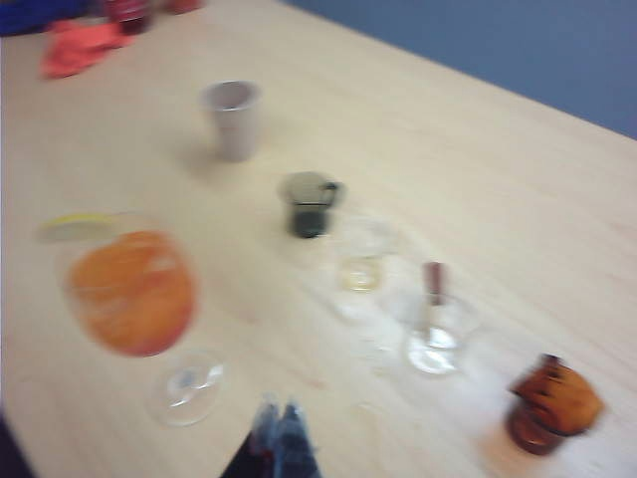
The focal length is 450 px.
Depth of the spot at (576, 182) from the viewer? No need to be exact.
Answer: 61 centimetres
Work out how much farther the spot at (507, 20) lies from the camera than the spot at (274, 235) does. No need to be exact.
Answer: 14 centimetres
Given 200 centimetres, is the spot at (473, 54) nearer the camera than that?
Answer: yes
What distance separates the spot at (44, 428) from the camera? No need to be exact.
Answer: 41 centimetres
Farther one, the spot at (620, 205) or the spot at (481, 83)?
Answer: the spot at (481, 83)
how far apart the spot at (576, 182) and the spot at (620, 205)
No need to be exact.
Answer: 6 centimetres
